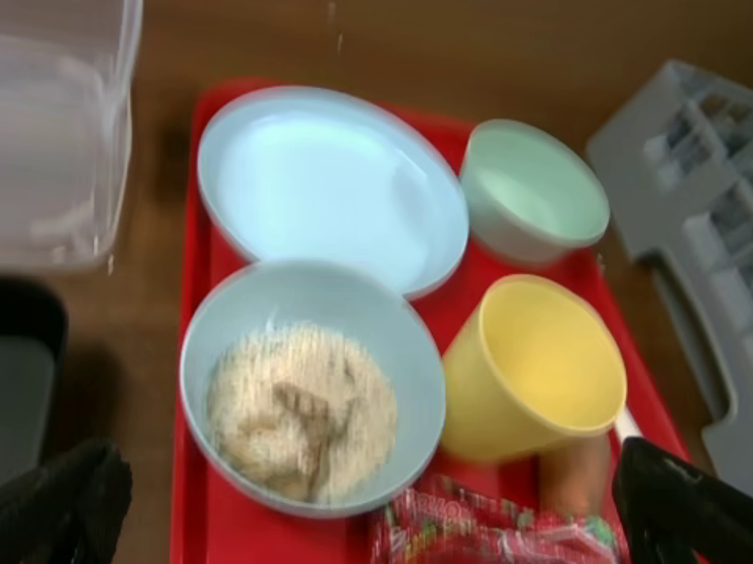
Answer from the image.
What's the planar correction from the current tool axis to the candy wrapper at x=441, y=524 in cm? Use signs: + is right and up. [3.5, -14.0]
how far is the small pale blue-white bowl at x=278, y=295 off the gripper centerline, left or right in cm? Positive means right. -4.7
How far ahead of the fingertips is the small pale blue-white bowl at x=278, y=295, measured along the gripper's pointing direction in cm? 16.3
How far forward until the jaws are level with the candy wrapper at x=441, y=524 in cm? 9.8
